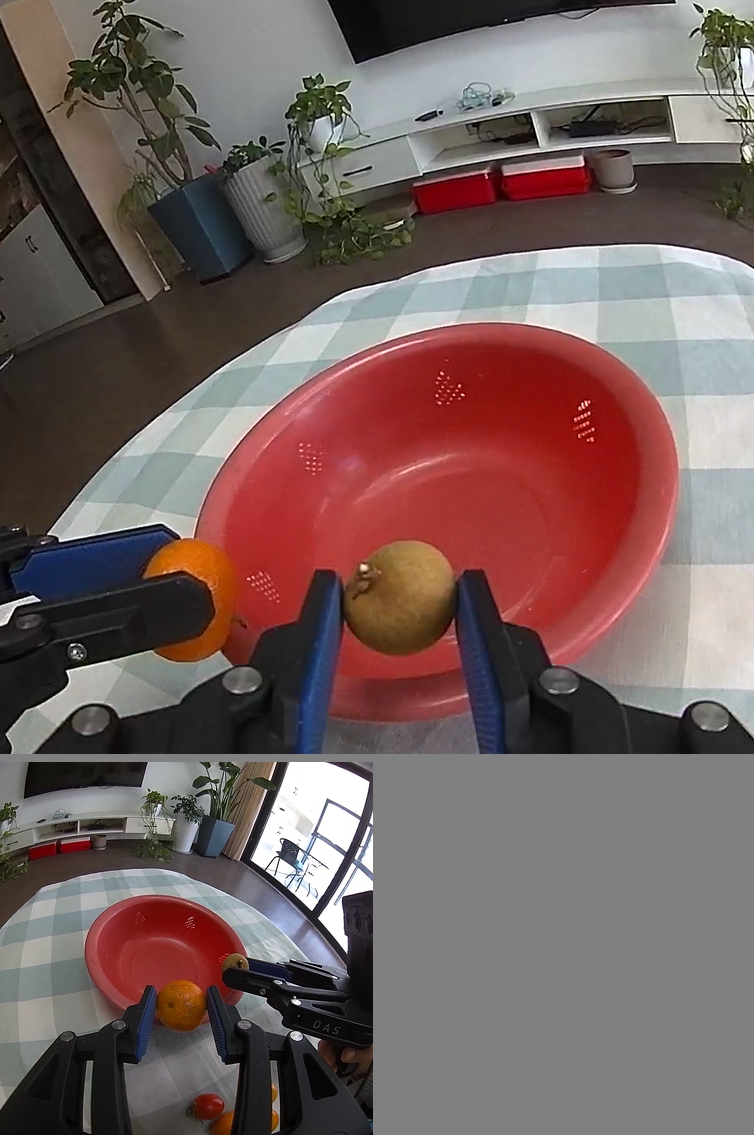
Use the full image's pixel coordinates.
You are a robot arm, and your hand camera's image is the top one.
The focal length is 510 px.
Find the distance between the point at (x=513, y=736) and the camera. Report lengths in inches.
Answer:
The camera is 2.4 inches from the point at (x=513, y=736).
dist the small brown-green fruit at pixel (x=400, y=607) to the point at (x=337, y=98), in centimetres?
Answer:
I'd say 224.9 centimetres.
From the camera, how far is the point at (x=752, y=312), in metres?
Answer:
It's roughly 0.271 metres from the lens.
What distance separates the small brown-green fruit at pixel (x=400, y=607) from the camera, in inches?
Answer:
Roughly 4.1 inches from the viewpoint.
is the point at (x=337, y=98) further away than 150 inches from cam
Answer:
No
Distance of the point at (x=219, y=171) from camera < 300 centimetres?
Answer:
Yes
